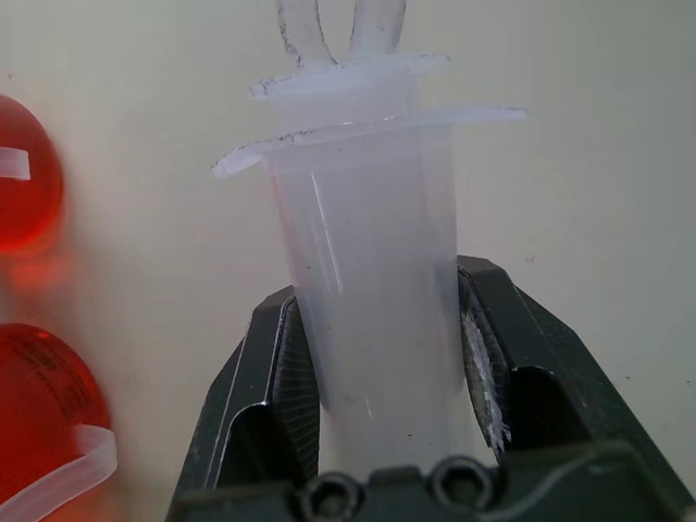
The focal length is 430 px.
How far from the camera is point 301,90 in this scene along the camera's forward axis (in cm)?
7.4

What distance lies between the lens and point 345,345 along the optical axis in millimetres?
81

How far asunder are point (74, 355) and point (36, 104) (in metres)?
0.10

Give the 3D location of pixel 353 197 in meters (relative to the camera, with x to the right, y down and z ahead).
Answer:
(0.002, -0.011, 0.073)

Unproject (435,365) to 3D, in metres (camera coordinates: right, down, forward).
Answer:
(0.018, 0.020, 0.083)

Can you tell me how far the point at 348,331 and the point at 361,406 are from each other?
0.01 m

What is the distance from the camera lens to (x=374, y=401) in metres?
0.08

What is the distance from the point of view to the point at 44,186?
0.16 m

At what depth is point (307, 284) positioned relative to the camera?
79 mm

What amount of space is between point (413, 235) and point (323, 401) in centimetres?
3.6

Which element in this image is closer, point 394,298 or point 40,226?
point 394,298

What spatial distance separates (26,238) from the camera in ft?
0.56

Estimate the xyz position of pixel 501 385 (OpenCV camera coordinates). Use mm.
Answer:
(24, 19, 64)

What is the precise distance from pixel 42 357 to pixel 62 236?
48 millimetres

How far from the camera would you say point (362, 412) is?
0.08 m

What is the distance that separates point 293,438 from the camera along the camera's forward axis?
0.216 ft

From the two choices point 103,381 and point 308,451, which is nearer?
point 308,451

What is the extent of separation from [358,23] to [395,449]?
79 millimetres

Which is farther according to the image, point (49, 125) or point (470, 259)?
point (49, 125)

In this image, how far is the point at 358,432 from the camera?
0.273ft

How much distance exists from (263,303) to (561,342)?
5.0 cm
